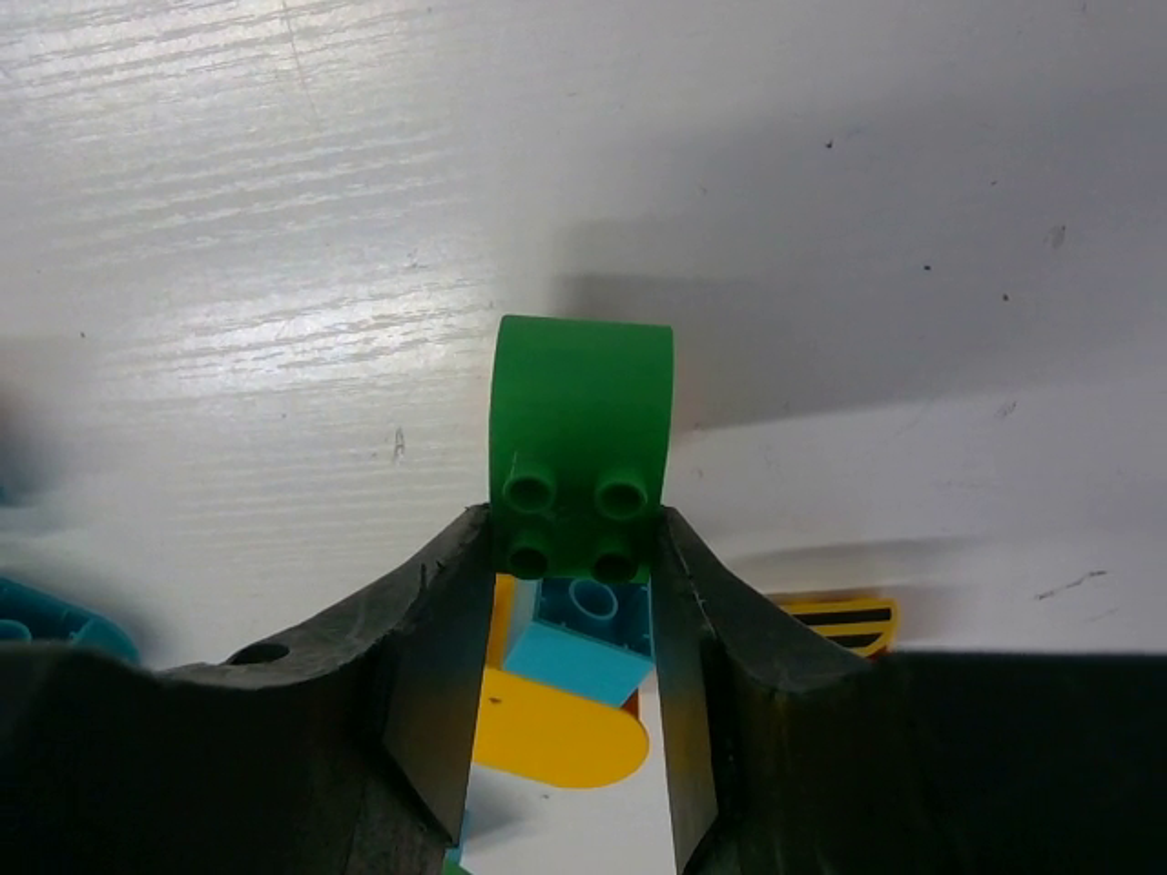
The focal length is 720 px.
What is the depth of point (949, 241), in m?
0.142
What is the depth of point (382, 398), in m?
0.164
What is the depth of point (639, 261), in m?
0.146
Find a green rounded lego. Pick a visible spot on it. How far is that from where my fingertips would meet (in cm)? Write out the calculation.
Where the fingertips would meet: pixel (571, 522), depth: about 14.9 cm
Green rounded lego: pixel (580, 391), depth: about 12.6 cm
Forward = object depth - fingertip depth = 12.6 - 14.9 = -2.3 cm
Right of the fingertips: about 0.2 cm
Down from the fingertips: about -2.6 cm
Distance = sqrt(forward^2 + right^2 + down^2) = sqrt((-2.3)^2 + 0.2^2 + (-2.6)^2) = 3.5 cm
